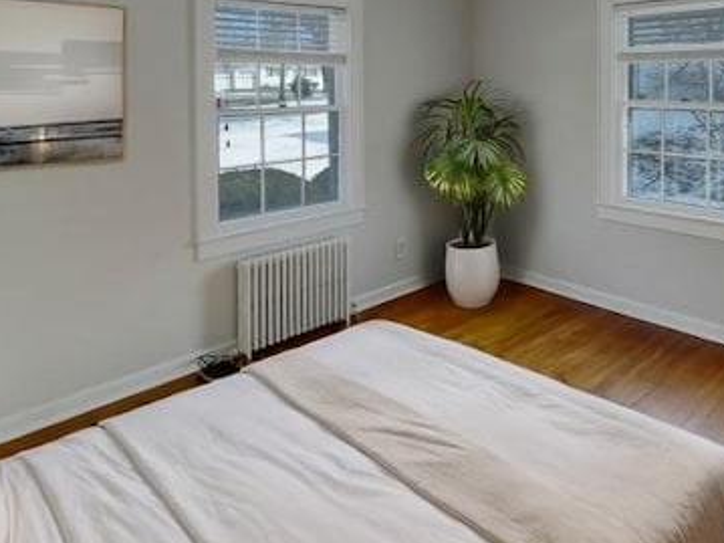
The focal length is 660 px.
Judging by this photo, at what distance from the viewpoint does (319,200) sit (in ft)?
14.8

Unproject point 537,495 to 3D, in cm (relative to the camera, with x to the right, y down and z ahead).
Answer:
(43, 54, 159)

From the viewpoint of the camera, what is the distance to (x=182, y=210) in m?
3.77

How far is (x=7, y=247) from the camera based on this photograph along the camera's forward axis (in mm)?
3213

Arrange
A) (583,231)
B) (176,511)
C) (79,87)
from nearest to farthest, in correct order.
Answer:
(176,511), (79,87), (583,231)

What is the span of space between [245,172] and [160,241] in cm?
69

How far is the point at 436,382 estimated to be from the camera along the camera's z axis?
7.35ft

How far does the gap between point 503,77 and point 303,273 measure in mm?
2218

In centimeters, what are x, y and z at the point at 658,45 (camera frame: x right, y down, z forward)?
(192, -146, 404)

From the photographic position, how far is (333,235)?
4.50 m

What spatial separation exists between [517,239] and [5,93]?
3561 mm

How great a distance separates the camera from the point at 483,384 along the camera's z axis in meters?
2.22

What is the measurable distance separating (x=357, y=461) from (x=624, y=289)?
3.24m

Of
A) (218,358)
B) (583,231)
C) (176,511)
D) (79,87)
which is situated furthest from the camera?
(583,231)

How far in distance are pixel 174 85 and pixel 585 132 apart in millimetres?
2703

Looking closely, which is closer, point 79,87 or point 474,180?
point 79,87

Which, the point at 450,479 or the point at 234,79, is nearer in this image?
the point at 450,479

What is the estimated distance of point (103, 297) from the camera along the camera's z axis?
3557mm

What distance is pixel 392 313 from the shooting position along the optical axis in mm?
4701

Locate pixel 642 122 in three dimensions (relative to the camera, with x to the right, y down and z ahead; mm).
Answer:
(1892, -1007, 4238)

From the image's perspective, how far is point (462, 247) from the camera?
4739mm

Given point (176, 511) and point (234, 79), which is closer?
point (176, 511)

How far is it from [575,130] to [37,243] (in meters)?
3.39
